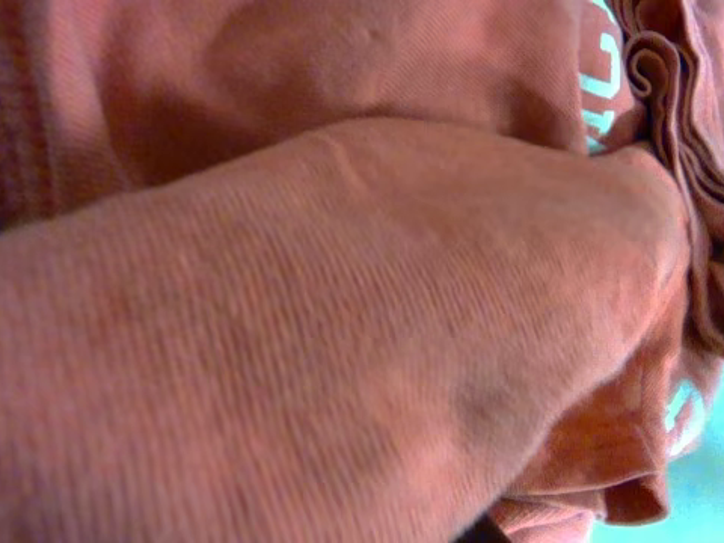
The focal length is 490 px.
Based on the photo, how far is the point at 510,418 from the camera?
6.9 centimetres

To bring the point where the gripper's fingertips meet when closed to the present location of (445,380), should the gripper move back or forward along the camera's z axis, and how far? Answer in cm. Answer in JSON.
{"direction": "back", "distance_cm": 3.0}

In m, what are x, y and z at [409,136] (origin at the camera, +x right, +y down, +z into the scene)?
(0.009, -0.024, 0.087)

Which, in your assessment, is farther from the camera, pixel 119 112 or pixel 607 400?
pixel 607 400

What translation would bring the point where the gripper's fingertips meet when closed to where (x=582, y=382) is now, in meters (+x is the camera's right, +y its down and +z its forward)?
(0.030, -0.016, -0.017)

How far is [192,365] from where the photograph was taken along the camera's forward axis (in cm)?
5.6

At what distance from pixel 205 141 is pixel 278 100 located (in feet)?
0.045

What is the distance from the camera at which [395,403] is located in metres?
0.061

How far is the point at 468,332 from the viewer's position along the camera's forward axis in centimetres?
6.8

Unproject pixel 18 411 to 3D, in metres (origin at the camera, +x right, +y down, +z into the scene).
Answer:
(-0.033, 0.014, 0.050)

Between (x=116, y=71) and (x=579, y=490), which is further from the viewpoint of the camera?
(x=579, y=490)

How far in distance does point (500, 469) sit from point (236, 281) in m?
0.044

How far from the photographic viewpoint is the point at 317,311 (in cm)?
6.3

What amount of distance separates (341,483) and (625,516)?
3.57 inches

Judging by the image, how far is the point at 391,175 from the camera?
3.14 inches

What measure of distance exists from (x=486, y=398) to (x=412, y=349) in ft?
0.044

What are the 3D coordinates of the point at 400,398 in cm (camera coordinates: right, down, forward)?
(0.5, 1.6, 6.2)

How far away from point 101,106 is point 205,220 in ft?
0.088

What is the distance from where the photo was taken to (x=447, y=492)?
62mm

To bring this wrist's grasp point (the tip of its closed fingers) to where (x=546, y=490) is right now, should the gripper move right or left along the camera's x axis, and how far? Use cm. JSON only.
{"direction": "right", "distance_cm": 3.4}

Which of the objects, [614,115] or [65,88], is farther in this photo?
[614,115]

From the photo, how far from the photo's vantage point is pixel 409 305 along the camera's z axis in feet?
0.218

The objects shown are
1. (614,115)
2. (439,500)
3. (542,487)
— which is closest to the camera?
(439,500)

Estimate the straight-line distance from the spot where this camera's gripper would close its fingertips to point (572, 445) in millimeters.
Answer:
43

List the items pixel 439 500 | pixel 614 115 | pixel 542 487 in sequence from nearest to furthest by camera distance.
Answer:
pixel 439 500, pixel 542 487, pixel 614 115

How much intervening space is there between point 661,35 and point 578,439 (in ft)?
0.492

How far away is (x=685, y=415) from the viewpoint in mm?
156
